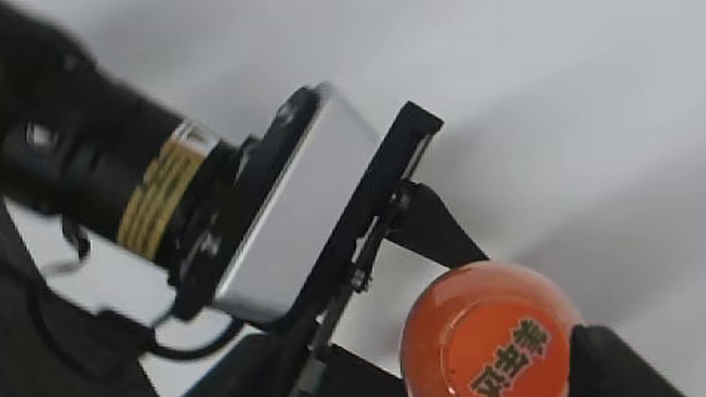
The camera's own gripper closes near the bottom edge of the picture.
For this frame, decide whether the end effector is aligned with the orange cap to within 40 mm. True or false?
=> true
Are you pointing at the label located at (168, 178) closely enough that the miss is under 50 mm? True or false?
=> false
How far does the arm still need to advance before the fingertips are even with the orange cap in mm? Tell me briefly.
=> The orange cap: 48 mm.
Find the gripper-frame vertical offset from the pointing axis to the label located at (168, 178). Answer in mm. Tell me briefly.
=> Shift 22 mm down.
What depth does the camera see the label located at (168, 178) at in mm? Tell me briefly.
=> 276 mm or so.
